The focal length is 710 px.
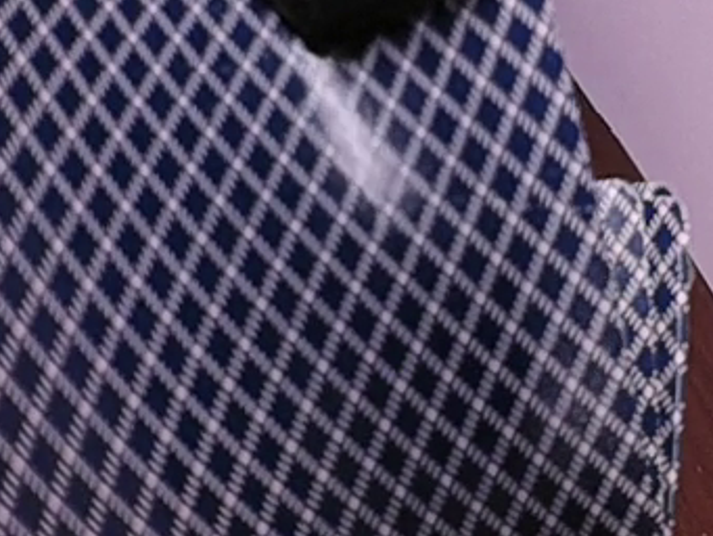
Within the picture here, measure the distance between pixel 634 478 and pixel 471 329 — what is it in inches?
0.94

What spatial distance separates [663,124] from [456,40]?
546mm

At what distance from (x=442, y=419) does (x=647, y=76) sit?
560 millimetres

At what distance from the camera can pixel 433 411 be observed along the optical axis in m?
0.065

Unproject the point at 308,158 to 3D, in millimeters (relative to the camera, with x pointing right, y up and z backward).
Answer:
(-4, 10, -62)

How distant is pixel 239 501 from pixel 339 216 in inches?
1.03

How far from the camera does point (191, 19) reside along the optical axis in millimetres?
60

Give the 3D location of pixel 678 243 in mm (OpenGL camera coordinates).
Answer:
(35, 2, -72)

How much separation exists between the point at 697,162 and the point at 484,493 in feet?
1.789

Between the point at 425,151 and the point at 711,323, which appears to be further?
the point at 711,323

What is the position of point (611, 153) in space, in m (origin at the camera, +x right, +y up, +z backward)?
(0.212, 0.093, -0.558)

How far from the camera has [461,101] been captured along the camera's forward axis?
0.216 ft

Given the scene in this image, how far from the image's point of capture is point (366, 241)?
64 millimetres

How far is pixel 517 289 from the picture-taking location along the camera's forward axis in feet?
0.225

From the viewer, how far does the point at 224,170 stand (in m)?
0.060

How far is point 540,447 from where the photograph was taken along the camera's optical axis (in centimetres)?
6.7

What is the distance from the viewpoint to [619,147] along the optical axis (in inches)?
22.44

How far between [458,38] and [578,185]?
0.020 metres

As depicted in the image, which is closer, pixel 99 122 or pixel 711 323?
pixel 99 122

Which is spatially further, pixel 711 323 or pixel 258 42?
pixel 711 323

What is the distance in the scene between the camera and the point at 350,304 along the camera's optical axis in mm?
63
